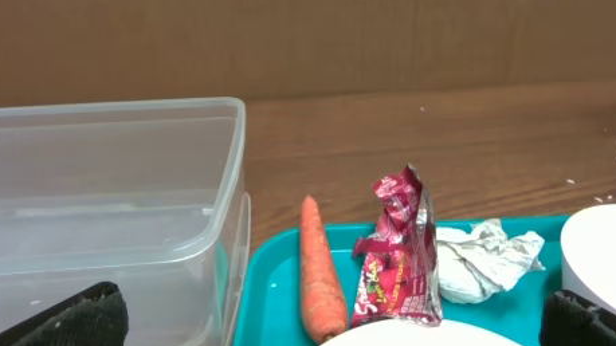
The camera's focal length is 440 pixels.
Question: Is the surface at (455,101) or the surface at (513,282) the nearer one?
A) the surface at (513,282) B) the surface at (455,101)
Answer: A

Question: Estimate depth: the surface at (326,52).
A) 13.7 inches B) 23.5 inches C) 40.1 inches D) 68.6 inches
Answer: B

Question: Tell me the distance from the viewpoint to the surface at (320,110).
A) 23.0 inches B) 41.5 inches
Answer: A

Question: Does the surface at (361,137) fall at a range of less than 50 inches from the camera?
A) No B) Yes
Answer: B

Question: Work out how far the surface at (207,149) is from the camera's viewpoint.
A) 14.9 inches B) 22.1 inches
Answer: A

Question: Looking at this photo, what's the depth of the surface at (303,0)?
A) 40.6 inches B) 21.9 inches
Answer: B

